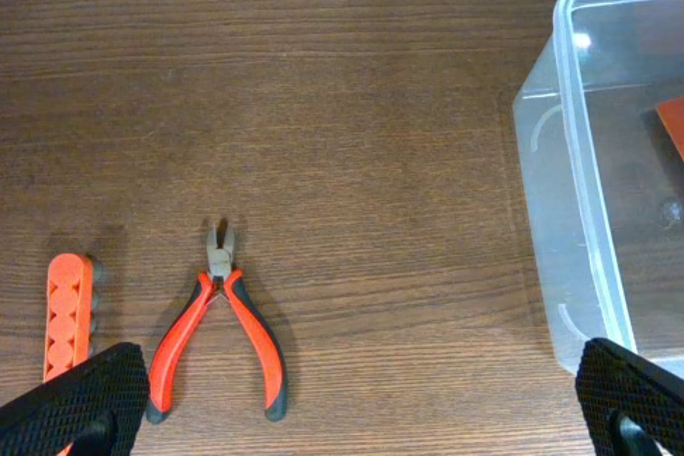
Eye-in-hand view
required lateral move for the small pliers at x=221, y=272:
left
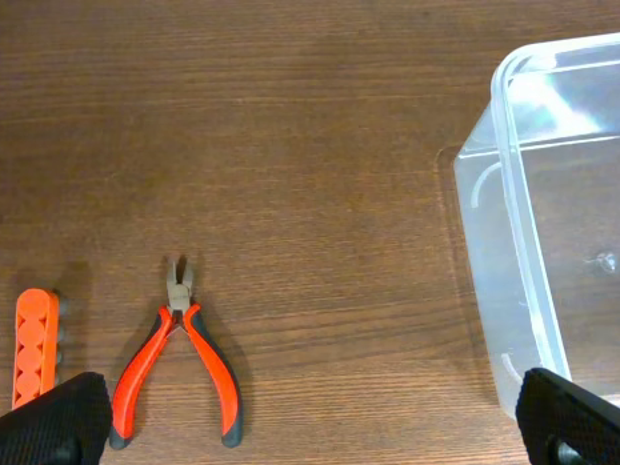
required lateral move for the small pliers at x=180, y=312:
left
